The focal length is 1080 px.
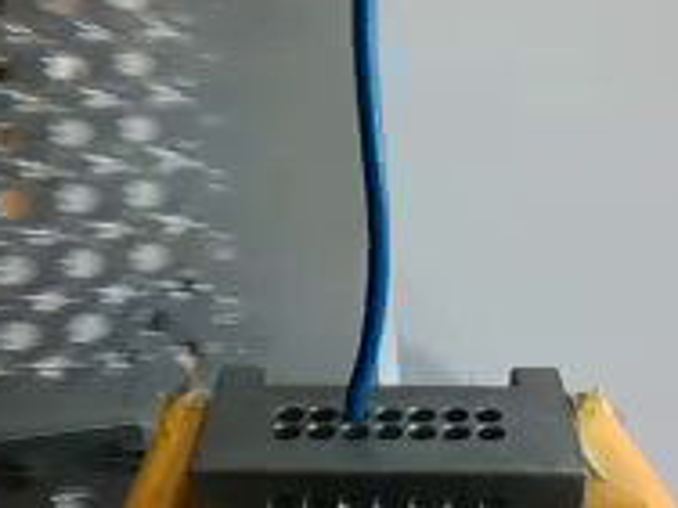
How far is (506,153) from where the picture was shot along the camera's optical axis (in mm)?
374

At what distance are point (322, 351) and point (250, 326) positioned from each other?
0.080 feet

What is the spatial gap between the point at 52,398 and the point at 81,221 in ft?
0.18

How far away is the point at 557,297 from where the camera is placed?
37.9cm

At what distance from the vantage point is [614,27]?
37.7 cm

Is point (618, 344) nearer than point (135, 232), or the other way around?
point (135, 232)

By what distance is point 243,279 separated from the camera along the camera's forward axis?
13.37 inches

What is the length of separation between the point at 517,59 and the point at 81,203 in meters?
0.15

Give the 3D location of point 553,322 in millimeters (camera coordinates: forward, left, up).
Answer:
(378, -75, -24)

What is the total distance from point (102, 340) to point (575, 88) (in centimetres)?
18.1

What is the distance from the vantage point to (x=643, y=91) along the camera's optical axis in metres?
0.38

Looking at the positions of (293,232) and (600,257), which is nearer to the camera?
(293,232)

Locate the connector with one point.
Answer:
[391, 452]

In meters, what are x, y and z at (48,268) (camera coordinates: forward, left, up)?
(0.330, 0.087, -0.004)

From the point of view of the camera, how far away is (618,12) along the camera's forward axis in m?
0.38

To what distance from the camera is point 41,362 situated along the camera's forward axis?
0.33 m

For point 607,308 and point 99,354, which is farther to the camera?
point 607,308

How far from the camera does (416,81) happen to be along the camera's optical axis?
0.37m
